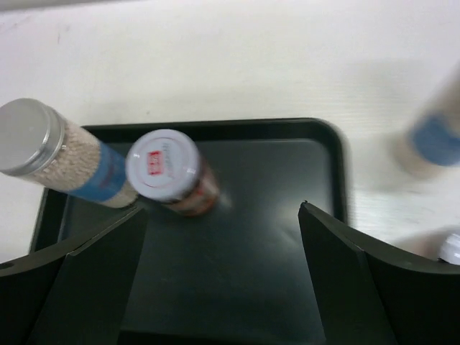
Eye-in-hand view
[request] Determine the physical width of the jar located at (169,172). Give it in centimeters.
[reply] 5.7 centimetres
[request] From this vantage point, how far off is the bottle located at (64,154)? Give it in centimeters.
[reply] 21.0 centimetres
